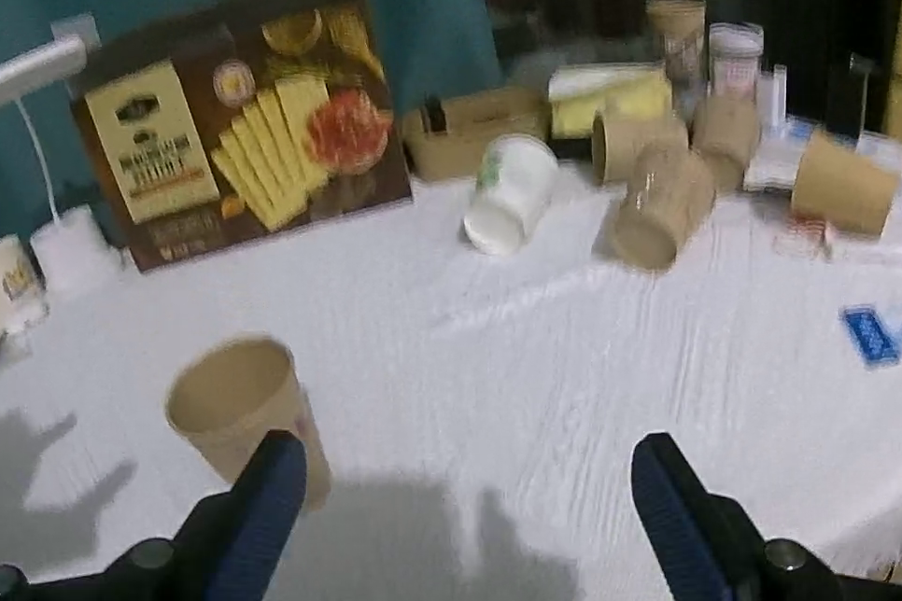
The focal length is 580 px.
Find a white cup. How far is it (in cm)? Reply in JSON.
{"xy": [515, 177], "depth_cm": 48.7}
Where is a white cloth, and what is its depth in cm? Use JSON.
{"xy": [474, 591], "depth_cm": 24.3}
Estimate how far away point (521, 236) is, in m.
0.492
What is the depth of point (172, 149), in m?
0.543
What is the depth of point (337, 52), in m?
0.530
